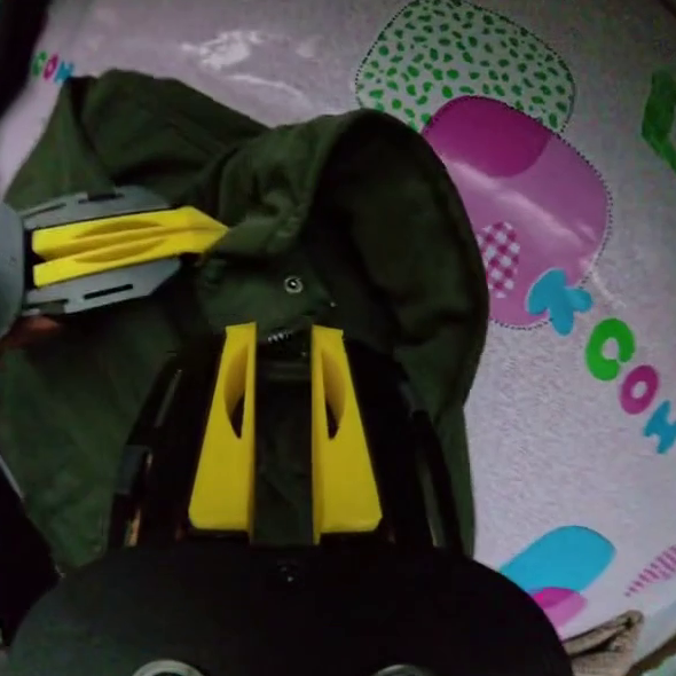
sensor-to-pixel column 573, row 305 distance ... 0.143 m
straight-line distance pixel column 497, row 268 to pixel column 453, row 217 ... 0.054 m
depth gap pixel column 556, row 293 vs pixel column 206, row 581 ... 0.104 m
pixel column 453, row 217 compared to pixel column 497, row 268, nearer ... pixel column 453, row 217
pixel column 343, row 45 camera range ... 0.133 m
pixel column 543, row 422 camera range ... 0.160 m
